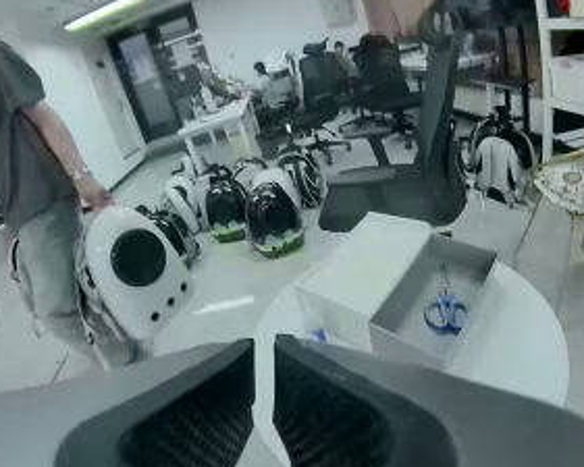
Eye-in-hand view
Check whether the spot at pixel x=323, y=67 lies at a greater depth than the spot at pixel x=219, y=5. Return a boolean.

False

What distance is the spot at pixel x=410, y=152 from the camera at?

264 cm

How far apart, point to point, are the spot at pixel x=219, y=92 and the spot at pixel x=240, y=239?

200 cm

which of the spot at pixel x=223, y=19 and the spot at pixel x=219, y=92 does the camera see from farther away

The spot at pixel x=223, y=19

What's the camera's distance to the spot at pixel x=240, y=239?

212 cm

